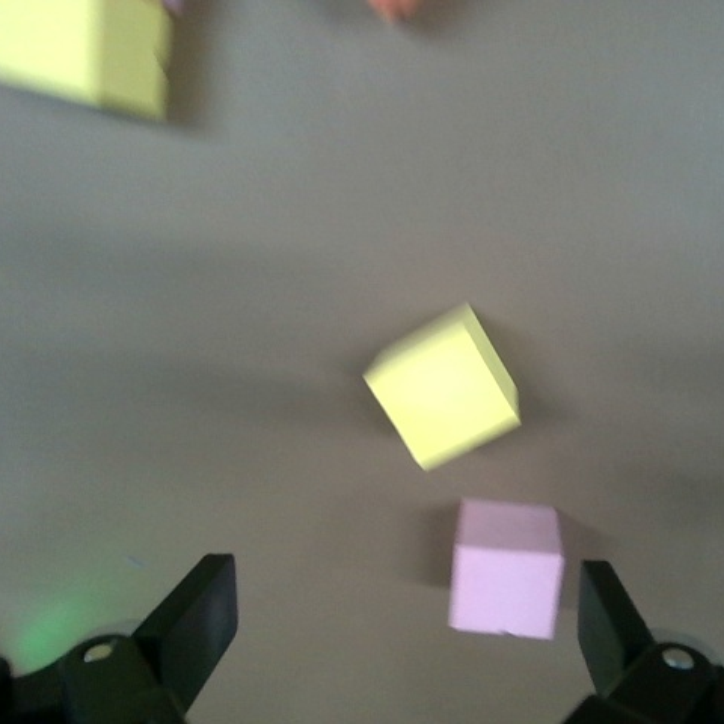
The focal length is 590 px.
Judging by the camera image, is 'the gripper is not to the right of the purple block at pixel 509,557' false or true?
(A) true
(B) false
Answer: (A) true
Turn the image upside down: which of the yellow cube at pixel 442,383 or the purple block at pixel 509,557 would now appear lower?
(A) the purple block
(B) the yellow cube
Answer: (B) the yellow cube
